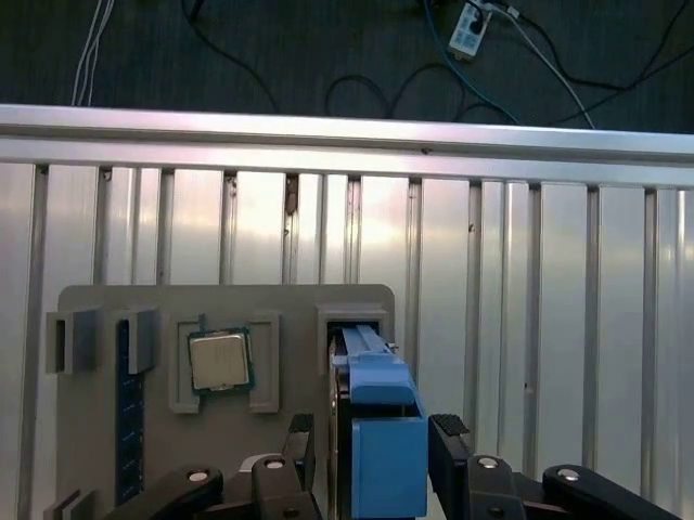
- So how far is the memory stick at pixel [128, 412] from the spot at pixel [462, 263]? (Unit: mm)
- 221 mm
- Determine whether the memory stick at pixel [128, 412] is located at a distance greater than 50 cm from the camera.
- No
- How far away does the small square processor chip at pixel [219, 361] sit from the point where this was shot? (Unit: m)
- 0.250 m
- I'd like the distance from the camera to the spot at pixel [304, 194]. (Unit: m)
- 0.277 m
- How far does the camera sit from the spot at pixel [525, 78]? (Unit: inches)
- 45.5 in
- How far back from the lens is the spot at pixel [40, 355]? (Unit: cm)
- 26.8 cm
